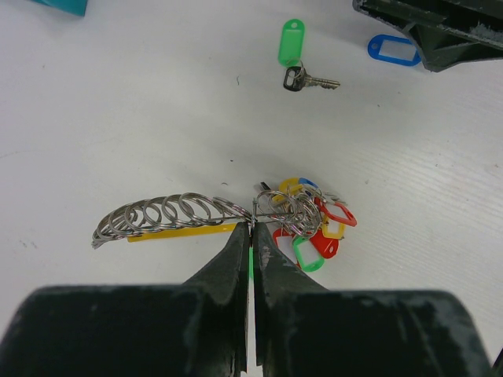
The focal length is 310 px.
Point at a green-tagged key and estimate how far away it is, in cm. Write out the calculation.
Pixel: (292, 35)
Endpoints: (288, 66), (294, 19)
Span in the image = sqrt((294 - 288)**2 + (66 - 19)**2) = 47 px
Real span ~ 4.8 cm
Distance from the camera = focal length * real span / span in the image = 310 * 4.8 / 47 = 31.7 cm
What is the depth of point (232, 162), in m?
0.303
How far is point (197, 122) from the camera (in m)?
0.314
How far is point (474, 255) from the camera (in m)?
0.252
